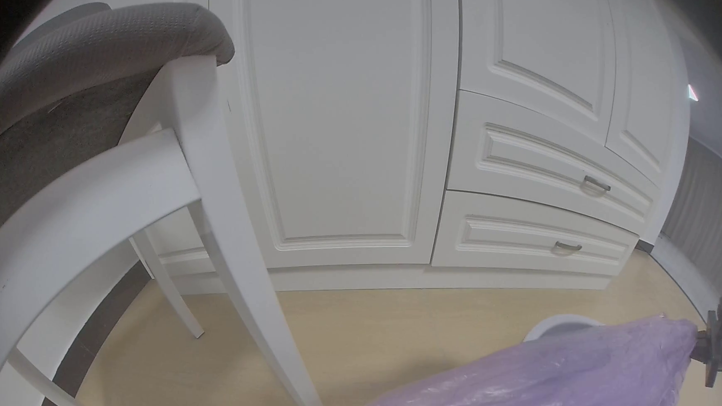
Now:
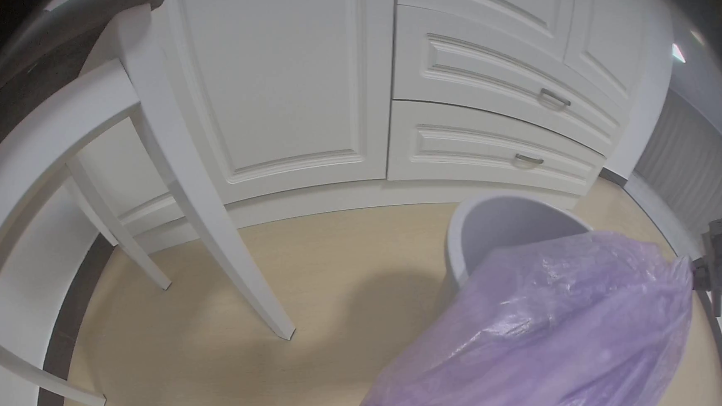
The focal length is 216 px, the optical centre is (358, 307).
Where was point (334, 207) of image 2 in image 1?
[375, 286]
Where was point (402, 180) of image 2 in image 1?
[445, 266]
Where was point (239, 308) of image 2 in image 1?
[270, 379]
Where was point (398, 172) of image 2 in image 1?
[442, 258]
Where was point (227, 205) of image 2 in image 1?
[270, 269]
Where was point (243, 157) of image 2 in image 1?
[295, 228]
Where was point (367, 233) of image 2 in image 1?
[406, 318]
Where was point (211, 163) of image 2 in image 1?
[262, 227]
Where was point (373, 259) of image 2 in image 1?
[411, 347]
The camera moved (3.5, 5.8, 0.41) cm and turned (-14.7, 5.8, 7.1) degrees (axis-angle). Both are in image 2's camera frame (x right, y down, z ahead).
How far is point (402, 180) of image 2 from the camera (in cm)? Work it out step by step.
Match in image 1: (445, 266)
Lens distortion: too large to triangulate
Estimated depth ≈ 47.3 cm
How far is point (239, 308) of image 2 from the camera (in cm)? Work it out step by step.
Match in image 1: (270, 379)
Lens distortion: too large to triangulate
Estimated depth ≈ 39.0 cm
